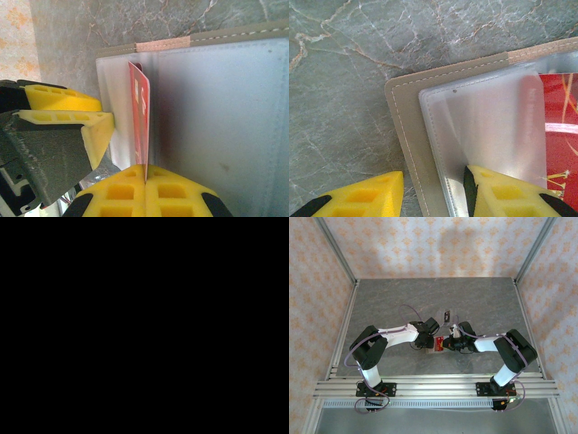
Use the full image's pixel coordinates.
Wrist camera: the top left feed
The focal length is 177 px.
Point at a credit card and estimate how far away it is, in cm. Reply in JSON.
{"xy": [141, 113], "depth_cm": 8.5}
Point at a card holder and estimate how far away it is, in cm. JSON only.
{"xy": [235, 34], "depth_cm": 6.6}
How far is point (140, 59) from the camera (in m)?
0.106
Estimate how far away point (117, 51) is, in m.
0.139
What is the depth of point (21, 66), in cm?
56.6
